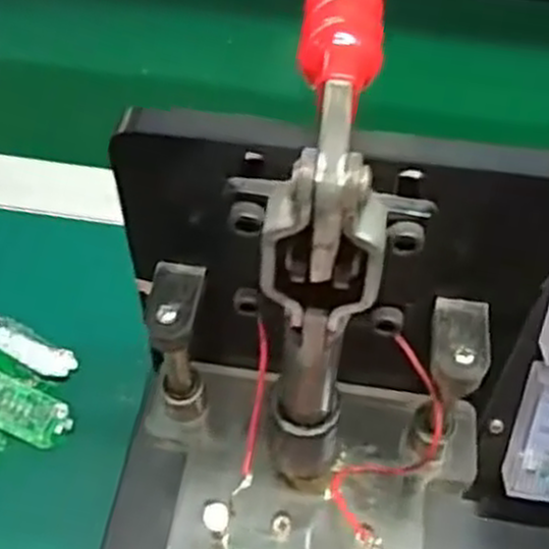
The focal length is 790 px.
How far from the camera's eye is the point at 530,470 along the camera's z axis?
308 mm

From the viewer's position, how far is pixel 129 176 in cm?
22.6

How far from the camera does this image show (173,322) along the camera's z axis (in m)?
0.238

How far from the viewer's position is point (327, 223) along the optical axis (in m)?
0.161

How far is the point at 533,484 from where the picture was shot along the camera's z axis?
0.309 m

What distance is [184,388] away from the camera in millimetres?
272

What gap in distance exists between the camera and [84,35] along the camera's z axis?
0.737 m

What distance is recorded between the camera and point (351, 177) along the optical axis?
0.157 m

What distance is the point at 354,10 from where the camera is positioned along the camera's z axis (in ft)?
0.627

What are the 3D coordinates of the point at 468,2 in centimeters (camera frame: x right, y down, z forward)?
(19.7, -27.6, 77.5)
